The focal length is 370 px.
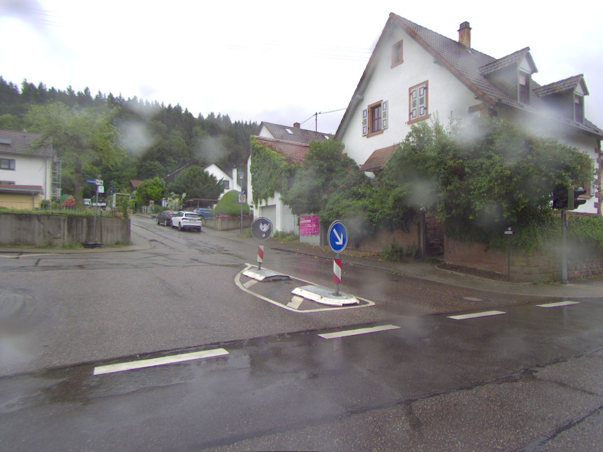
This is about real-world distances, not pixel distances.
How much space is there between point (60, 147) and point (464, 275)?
2387 cm

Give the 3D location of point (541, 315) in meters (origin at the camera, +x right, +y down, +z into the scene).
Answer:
(7.63, 2.75, 12.09)

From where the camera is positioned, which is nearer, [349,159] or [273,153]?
[349,159]

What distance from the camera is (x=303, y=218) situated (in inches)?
841

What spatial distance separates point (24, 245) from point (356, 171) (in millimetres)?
15092

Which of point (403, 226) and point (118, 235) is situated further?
point (118, 235)

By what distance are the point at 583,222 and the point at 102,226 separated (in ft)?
66.9

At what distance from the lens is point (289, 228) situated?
24.0 metres

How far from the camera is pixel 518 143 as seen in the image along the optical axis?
37.9 ft

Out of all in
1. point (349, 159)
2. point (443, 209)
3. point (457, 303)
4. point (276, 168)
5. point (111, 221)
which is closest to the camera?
point (443, 209)

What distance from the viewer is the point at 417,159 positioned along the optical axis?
1317cm

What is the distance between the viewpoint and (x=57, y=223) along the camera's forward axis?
14.9 metres

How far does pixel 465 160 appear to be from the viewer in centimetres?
1196

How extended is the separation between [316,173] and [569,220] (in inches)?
433

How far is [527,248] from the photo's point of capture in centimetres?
1203

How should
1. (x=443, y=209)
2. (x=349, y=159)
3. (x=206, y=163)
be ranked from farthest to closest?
(x=206, y=163), (x=349, y=159), (x=443, y=209)

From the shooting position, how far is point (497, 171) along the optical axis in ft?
35.9

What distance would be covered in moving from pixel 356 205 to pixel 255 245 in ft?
25.1

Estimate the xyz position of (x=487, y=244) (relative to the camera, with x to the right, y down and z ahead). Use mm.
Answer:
(6340, 607, 12914)

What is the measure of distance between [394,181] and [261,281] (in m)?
5.97

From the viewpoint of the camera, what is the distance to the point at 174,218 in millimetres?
30958

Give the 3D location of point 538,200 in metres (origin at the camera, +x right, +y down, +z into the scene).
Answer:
(7.34, -0.76, 11.76)

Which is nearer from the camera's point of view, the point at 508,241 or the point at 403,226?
the point at 508,241
